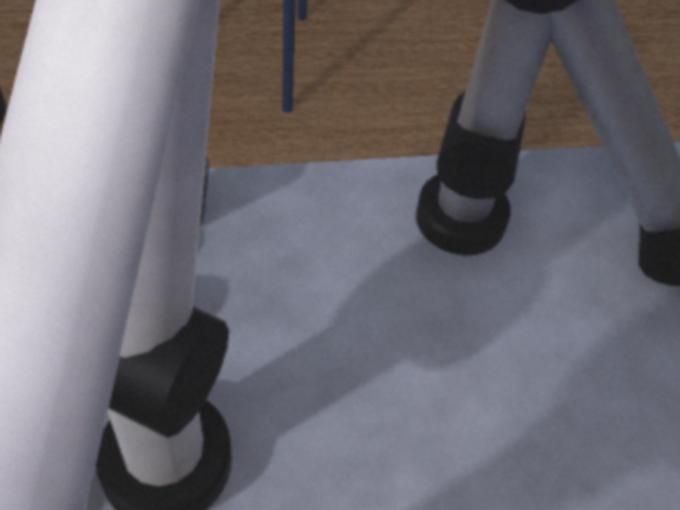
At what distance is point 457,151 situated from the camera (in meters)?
0.777

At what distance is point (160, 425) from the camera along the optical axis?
53.4cm

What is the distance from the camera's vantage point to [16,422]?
30.5 cm

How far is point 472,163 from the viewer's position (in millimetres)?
784

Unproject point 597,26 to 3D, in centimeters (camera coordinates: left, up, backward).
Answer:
(-21.3, 18.8, -65.4)

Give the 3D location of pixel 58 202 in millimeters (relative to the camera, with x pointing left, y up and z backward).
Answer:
(108, 20, -312)

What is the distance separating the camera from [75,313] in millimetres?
314

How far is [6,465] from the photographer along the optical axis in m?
0.303

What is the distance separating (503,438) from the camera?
2.495 feet

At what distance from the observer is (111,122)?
1.050 ft

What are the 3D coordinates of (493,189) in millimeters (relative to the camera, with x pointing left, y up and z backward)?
(-154, 65, -803)

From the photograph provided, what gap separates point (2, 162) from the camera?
32.2cm
